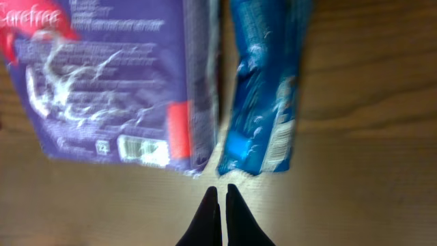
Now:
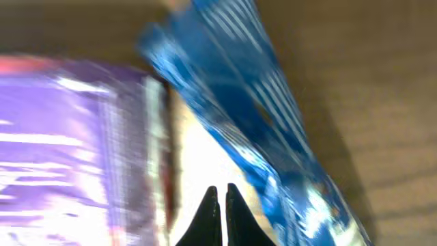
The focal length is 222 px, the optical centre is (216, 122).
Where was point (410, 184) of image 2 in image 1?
[433, 85]
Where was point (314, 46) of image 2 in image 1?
out of view
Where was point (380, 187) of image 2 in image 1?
[403, 89]
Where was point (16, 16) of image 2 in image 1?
out of view
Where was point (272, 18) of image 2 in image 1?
out of view
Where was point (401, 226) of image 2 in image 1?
[418, 126]
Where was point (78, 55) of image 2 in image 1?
out of view
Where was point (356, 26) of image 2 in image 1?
out of view
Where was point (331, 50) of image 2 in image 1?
out of view
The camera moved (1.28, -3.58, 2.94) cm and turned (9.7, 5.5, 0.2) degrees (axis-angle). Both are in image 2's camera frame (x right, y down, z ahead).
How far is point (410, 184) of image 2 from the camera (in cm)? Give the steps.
In image 1: (433, 85)
Lens distortion: small
With the camera's turn undone = (433, 85) rotated by (-9.7, -5.5, -0.2) degrees = (392, 124)
Parallax in y = 124 - 184 = -60 px
Pixels from centre = 124 - 122 = 2 px
Depth = (focal length * move down - pixels from centre * move ahead) / parallax = (222 * (-3.58) - 2 * 2.94) / (-60) = (-794.76 - 5.88) / (-60) = -800.64 / (-60) = 13.3 cm
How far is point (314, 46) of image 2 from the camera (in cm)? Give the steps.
In image 1: out of view, so can't triangulate
Estimated depth ≈ 11.5 cm
